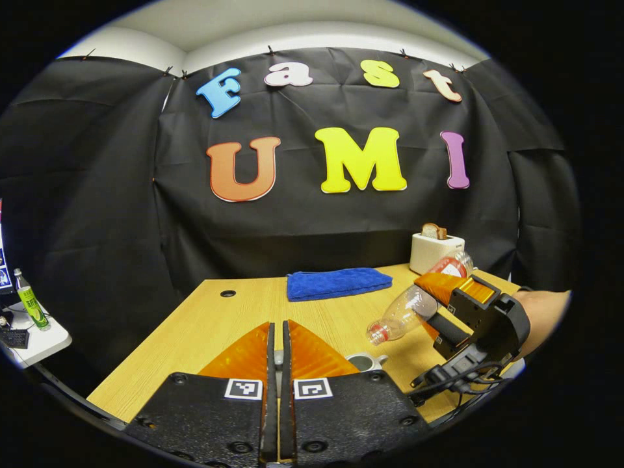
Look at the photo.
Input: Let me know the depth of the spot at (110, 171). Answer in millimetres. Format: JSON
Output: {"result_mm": 465}
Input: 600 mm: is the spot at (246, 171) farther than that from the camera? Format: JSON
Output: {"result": true}
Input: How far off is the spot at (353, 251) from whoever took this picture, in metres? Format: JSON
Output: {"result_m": 0.766}
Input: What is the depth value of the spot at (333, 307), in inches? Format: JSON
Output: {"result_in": 20.6}
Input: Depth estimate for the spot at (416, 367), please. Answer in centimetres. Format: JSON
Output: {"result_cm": 25.5}
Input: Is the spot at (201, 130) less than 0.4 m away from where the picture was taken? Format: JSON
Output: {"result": false}
